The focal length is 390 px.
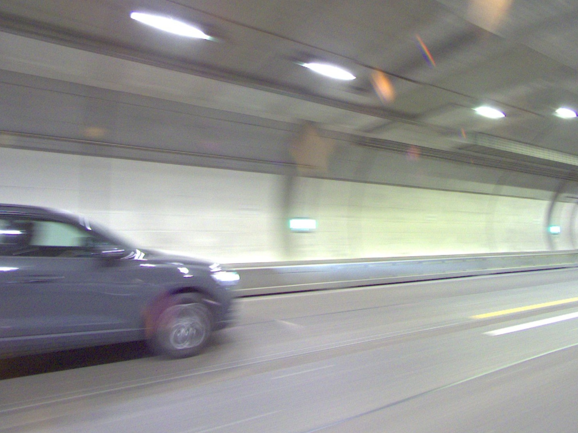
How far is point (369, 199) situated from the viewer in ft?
53.8

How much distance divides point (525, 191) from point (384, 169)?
38.1 feet

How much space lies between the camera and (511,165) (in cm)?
2090

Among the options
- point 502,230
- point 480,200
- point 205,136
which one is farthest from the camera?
point 502,230

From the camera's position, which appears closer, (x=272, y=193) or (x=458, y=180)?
(x=272, y=193)

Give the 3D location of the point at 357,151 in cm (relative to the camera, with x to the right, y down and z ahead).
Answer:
(255, -237, 1497)

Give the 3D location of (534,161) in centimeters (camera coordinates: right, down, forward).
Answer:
(1252, -271, 2097)

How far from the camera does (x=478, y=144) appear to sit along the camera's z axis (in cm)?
1734

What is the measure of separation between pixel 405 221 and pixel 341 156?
16.9ft

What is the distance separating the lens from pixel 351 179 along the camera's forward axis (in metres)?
15.5

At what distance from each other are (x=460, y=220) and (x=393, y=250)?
17.5 feet

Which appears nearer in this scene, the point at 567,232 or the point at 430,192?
the point at 430,192

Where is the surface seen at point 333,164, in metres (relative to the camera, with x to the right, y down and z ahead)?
(1.62, -1.87, 14.67)

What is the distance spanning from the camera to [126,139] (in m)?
10.3

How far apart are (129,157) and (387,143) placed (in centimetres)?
972

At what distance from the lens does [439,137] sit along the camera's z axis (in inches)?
622

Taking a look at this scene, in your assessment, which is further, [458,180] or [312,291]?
[458,180]

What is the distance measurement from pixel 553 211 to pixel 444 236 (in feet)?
36.4

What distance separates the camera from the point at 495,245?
21828mm

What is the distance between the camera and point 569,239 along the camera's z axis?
2711 centimetres

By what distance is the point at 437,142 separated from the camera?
16.3 metres

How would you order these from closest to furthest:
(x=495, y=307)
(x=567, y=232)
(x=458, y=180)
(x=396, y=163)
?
(x=495, y=307) < (x=396, y=163) < (x=458, y=180) < (x=567, y=232)

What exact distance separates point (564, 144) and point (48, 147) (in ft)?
78.3
